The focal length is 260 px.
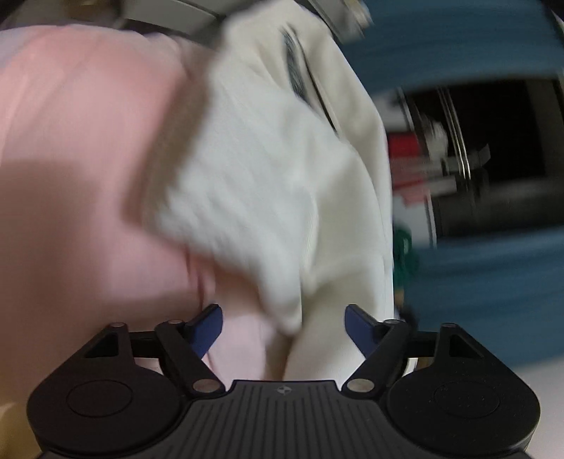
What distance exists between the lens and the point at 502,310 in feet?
4.765

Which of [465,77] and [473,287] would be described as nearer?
[465,77]

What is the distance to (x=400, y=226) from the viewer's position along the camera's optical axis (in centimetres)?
155.4

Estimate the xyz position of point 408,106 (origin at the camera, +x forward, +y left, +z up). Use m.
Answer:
(1.478, -0.849, 0.950)

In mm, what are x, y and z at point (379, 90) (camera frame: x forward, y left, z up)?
(1451, -634, 1034)

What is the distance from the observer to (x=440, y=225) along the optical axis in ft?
5.427

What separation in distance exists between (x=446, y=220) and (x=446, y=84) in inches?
40.99

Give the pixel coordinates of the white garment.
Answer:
[282,184]

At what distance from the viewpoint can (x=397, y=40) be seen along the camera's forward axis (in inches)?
48.90

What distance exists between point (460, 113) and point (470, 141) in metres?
0.226

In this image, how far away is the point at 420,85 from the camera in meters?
1.327

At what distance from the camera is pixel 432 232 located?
168.0 centimetres

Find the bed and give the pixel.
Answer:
(81, 159)

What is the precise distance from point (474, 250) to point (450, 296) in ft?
1.352

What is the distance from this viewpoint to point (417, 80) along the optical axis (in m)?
1.316

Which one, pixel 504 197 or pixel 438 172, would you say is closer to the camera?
pixel 438 172

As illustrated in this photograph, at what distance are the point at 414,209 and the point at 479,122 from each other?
0.898 metres

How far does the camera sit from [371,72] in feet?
4.636
